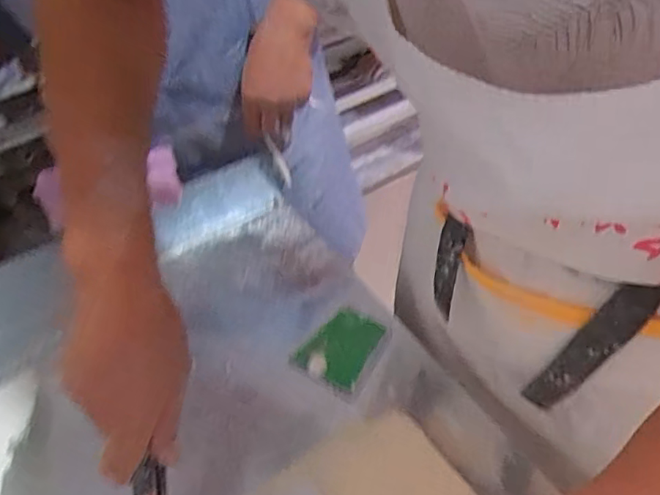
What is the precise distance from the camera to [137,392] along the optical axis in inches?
15.53

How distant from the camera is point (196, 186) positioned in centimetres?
71.9

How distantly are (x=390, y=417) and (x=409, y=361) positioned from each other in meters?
0.071

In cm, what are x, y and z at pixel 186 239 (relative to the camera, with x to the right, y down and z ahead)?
(-19.0, -1.0, 75.9)

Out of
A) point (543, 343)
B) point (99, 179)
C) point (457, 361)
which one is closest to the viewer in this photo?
point (99, 179)

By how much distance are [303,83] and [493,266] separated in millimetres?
336

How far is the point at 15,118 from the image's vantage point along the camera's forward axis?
1.306 m

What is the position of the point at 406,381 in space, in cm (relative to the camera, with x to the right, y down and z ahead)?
(8.0, 14.1, 60.9)

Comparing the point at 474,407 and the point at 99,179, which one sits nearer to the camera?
the point at 99,179

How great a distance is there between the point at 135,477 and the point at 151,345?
3.51 inches

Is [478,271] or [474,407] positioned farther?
[474,407]

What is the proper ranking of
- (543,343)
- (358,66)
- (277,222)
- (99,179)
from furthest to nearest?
(358,66) → (277,222) → (543,343) → (99,179)

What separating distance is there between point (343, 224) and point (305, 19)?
0.418 m

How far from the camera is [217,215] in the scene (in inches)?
30.55

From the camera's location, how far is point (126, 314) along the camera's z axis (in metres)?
0.396

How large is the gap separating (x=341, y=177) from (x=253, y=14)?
0.371 metres

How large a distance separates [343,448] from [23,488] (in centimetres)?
30.8

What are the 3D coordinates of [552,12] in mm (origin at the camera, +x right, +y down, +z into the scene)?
(84, -89, 221)

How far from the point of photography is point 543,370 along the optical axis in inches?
21.06

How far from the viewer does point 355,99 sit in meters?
2.136

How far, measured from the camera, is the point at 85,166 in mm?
398

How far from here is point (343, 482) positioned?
1.720ft

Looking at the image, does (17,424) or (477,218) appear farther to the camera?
(17,424)
